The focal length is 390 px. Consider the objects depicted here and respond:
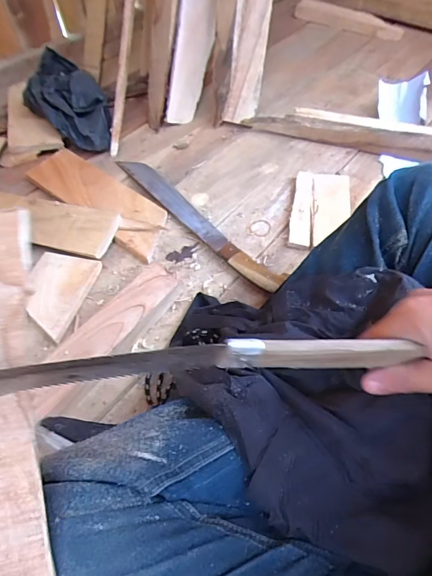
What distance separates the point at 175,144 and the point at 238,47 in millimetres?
218

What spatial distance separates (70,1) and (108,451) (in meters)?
1.154

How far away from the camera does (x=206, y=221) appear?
0.659 metres

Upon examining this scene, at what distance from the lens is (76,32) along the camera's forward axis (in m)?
1.046

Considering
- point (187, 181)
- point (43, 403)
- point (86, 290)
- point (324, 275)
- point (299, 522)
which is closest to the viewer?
point (299, 522)

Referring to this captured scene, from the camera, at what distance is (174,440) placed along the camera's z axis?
0.282 meters

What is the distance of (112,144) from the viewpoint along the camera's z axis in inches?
29.98

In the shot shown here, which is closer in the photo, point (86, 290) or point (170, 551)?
point (170, 551)

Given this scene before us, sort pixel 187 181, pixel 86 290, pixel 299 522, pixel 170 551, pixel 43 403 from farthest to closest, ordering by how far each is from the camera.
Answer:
1. pixel 187 181
2. pixel 86 290
3. pixel 43 403
4. pixel 299 522
5. pixel 170 551

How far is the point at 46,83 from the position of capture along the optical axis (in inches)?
30.33

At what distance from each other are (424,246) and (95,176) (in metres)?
0.554

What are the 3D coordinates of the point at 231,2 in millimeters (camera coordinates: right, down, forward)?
(30, -569, 785)

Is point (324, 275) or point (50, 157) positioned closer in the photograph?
point (324, 275)

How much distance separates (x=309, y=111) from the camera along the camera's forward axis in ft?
2.545

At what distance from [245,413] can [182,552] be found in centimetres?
10.1

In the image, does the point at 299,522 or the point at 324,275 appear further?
the point at 324,275

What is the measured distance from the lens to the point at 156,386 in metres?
0.496

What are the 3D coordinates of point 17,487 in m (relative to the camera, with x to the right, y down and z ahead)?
(-0.110, 0.111, 0.219)

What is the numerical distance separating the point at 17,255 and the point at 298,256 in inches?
17.39

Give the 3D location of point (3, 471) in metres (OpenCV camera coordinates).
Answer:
(-0.119, 0.103, 0.221)

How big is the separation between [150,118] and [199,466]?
2.467ft

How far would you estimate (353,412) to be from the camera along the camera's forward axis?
29.4cm

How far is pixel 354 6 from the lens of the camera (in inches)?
46.20
